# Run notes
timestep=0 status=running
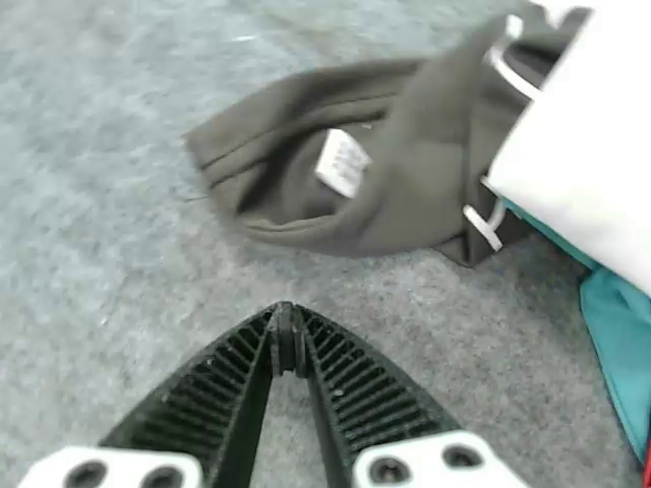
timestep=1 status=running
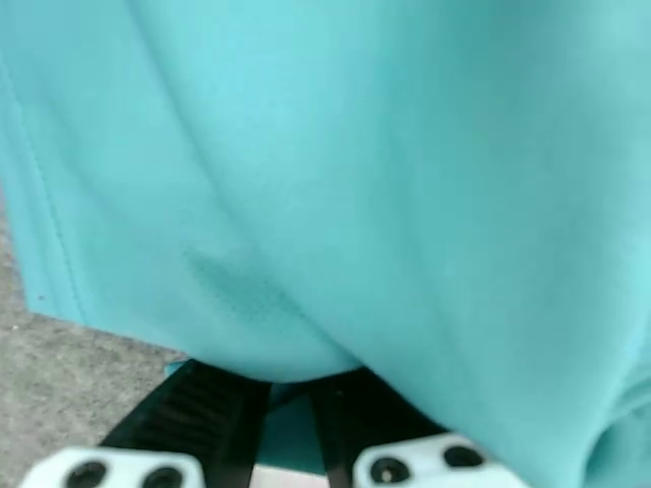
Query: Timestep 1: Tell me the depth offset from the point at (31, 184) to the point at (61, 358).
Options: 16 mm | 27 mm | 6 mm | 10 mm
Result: 27 mm
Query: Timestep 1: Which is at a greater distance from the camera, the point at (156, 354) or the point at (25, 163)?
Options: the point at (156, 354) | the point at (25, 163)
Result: the point at (156, 354)
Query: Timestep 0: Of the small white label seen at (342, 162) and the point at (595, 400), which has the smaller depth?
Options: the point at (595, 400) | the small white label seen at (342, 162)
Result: the small white label seen at (342, 162)
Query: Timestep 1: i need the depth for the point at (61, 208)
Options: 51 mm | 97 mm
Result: 97 mm
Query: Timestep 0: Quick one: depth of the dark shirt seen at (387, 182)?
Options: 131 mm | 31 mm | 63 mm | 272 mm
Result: 131 mm
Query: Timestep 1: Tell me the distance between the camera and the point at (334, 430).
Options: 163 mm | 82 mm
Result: 82 mm
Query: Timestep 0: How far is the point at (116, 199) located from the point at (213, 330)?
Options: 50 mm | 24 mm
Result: 50 mm
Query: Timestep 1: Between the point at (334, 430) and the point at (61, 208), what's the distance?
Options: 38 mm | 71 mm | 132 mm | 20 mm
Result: 71 mm
